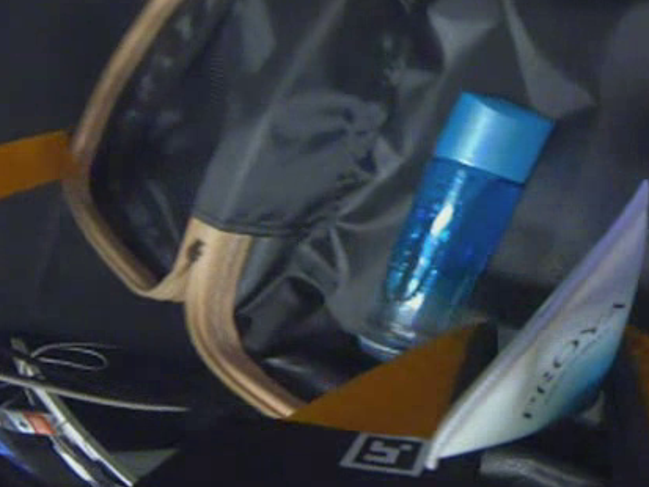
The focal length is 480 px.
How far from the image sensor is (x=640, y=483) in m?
0.062

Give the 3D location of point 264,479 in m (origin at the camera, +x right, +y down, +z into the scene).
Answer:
(-0.018, 0.049, 0.076)

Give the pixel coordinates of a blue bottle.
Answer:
(459, 220)

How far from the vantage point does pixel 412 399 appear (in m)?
0.108

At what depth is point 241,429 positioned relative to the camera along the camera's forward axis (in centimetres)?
9.5

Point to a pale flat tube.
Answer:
(569, 314)

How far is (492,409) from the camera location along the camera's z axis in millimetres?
94

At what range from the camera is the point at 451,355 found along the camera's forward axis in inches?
5.08

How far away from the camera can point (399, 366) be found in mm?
127

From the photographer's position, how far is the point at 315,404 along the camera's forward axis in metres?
0.112

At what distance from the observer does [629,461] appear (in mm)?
70
